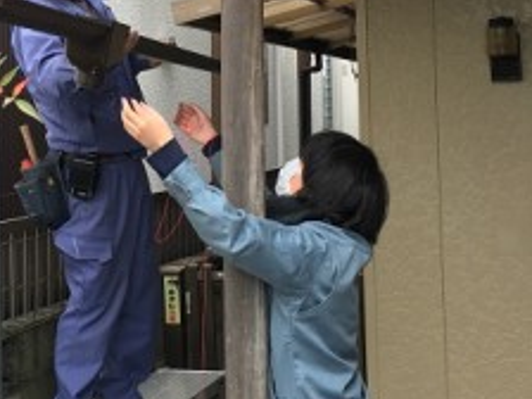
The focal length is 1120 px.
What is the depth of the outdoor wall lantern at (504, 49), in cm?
524.6
